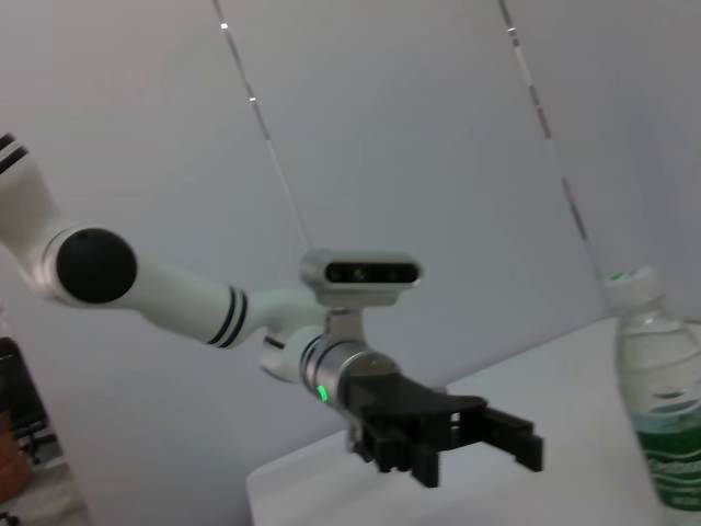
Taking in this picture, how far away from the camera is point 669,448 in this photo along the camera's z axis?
1.352ft

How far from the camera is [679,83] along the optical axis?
0.734m

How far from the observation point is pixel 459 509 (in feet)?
1.953

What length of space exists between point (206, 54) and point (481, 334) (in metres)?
0.561

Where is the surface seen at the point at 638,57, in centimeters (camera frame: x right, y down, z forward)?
(32.4, -23.9, 77.4)

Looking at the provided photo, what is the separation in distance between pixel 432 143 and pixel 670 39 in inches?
13.54

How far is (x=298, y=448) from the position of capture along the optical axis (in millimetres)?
947

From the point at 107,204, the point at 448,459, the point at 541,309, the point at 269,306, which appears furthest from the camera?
the point at 541,309

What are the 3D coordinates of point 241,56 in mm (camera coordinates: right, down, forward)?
(-158, -283, 907)

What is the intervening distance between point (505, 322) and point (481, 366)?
76mm

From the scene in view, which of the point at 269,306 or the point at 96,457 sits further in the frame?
the point at 96,457

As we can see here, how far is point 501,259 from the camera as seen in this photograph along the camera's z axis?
1.002 m

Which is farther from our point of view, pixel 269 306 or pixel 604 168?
pixel 604 168

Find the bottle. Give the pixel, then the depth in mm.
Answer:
[657, 416], 414 mm

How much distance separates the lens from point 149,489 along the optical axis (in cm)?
90.1

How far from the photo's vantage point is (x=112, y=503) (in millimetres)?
891

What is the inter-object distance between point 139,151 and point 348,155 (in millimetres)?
283

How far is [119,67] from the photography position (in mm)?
873
